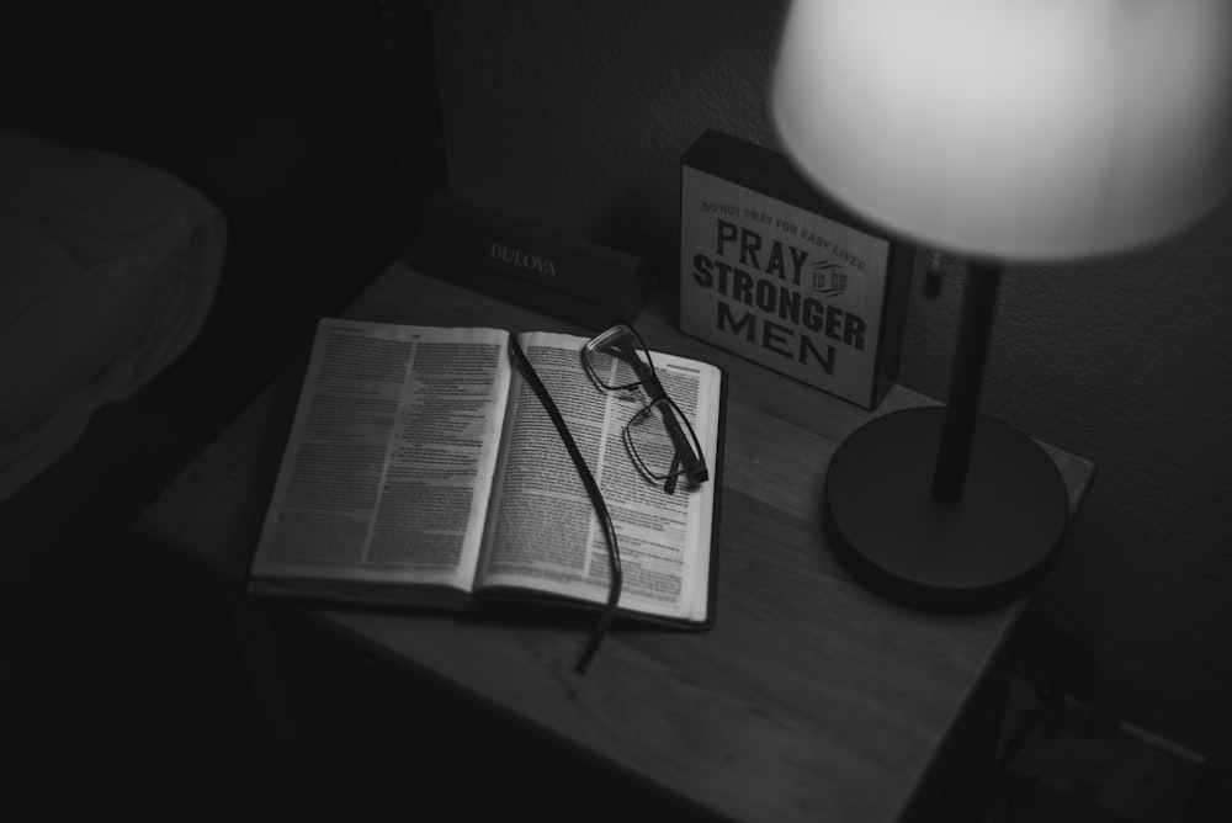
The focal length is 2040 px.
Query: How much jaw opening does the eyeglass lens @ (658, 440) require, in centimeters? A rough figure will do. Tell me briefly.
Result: Edge to edge, the eyeglass lens @ (658, 440) spans 5 cm.
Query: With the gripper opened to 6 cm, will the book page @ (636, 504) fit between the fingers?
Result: No.
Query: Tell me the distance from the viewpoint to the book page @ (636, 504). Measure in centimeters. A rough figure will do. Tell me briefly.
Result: The book page @ (636, 504) lies at roughly 129 cm from the camera.
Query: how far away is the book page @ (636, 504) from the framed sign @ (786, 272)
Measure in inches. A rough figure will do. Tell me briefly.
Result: The framed sign @ (786, 272) and the book page @ (636, 504) sit about 7 in from each other.
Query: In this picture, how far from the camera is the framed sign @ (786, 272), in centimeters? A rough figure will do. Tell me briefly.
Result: In camera coordinates, the framed sign @ (786, 272) has a depth of 134 cm.
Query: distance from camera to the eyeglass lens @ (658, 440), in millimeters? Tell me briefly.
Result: From the viewpoint of this photo, the eyeglass lens @ (658, 440) is 1327 mm away.
